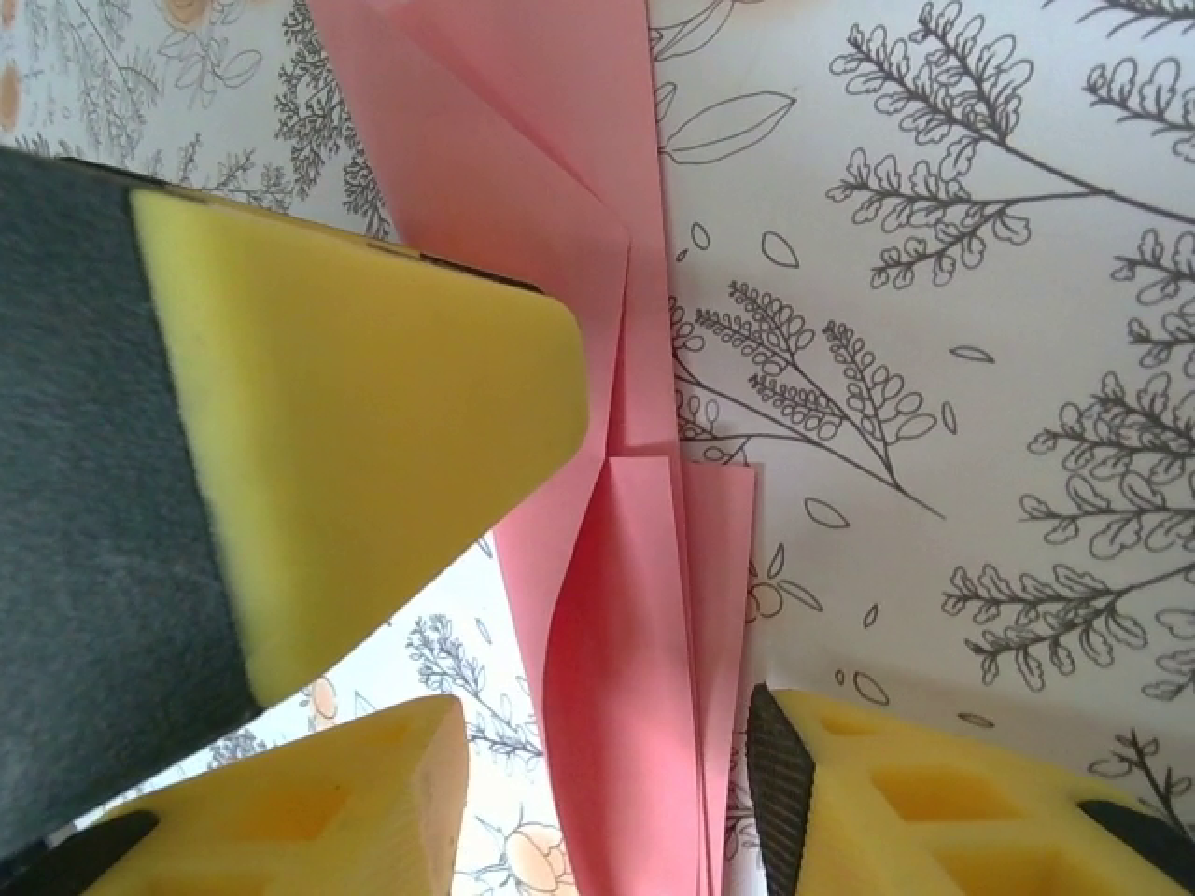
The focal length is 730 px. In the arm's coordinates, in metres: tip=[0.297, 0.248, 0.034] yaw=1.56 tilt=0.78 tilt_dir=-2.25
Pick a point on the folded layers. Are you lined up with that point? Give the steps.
Folded layers: at (635, 654)
Spot straight below the gripper: (693, 684)
Error right in the image ≈ -0.009 m
Error up in the image ≈ 0.004 m
Image right, in the arm's axes = (cos(yaw), sin(yaw)) = (cos(1.56), sin(1.56)) = (0.011, 1.000)
Image up, in the arm's axes = (-sin(yaw), cos(yaw)) = (-1.000, 0.011)
Move = error right * image right + error up * image up = -0.009 * (0.011, 1.000) + 0.004 * (-1.000, 0.011) = (-0.004, -0.009) m
Target = tip + move = (0.297, 0.248) + (-0.004, -0.009) = (0.293, 0.239) m
Length of the move = sqrt((-0.004)^2 + (-0.009)^2) = 0.010 m
Lined up (within 0.02 m)? 0.010 < 0.02, so yes
